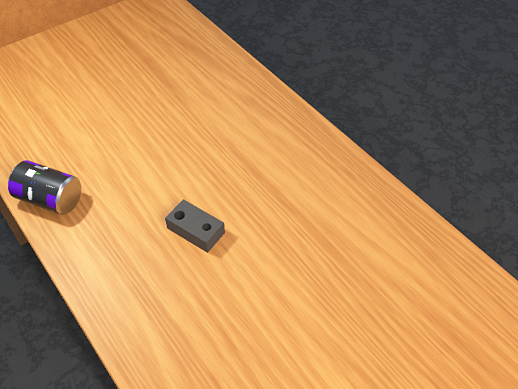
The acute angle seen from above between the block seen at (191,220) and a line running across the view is 34 degrees.
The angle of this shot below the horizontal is 52 degrees.
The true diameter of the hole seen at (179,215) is 2.0 cm.
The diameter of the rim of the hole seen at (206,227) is 1.7 cm.
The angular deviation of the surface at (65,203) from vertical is 0 degrees.
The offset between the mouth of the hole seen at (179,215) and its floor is 2.2 cm.
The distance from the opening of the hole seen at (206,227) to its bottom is 1.7 cm.
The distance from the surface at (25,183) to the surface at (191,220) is 30.5 cm.
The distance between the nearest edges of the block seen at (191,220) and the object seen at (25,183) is 17.9 cm.
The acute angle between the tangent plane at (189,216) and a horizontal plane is 1 degree.
